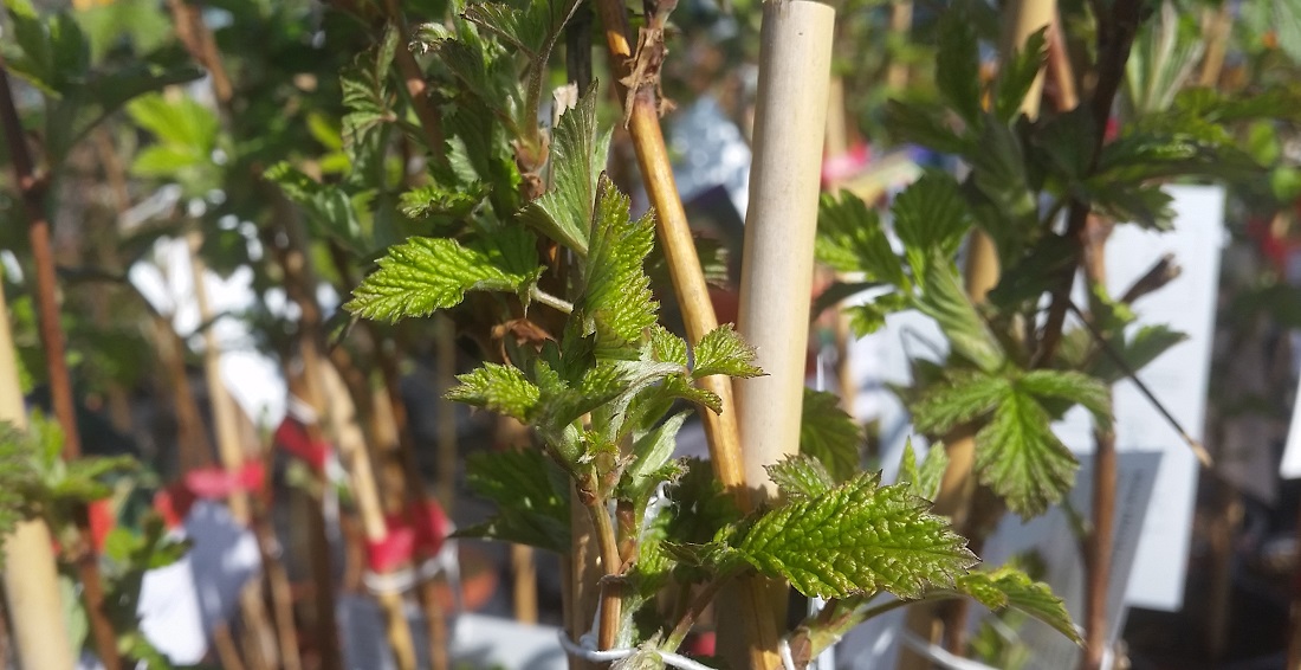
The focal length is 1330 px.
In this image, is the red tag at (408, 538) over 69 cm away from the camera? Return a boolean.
False
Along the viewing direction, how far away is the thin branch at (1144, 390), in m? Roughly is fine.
Estimated at 0.30 m.
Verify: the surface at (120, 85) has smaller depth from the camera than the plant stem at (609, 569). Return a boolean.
False
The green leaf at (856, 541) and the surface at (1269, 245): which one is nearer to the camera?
It looks like the green leaf at (856, 541) is nearer.
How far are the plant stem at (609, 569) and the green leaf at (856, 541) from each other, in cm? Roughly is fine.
Estimated: 4 cm.
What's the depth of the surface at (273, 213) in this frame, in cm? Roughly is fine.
Its depth is about 45 cm.
